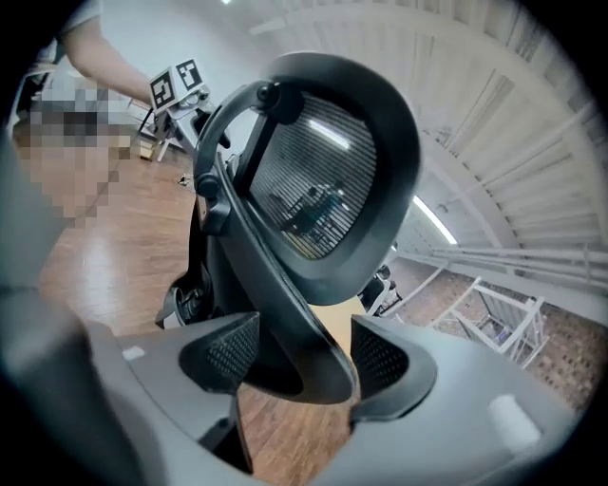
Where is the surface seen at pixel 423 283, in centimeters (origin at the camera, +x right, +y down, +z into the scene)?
(314.1, 106.1, 318.2)

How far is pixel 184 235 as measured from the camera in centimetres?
119.7

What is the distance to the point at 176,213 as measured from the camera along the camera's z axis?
4.166 feet

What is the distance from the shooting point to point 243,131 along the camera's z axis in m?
2.62

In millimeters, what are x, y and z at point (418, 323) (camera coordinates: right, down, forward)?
(2299, 1635, 2291)

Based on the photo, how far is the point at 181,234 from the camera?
1.18m

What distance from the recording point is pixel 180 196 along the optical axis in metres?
1.49

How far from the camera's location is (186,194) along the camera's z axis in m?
1.62

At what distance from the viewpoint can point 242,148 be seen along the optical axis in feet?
9.70

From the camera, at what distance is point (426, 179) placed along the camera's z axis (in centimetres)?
221.1

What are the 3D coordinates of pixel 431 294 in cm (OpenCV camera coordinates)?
(290.6, 118.0, 261.2)

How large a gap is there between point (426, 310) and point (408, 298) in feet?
2.87

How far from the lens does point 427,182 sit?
2.23 m
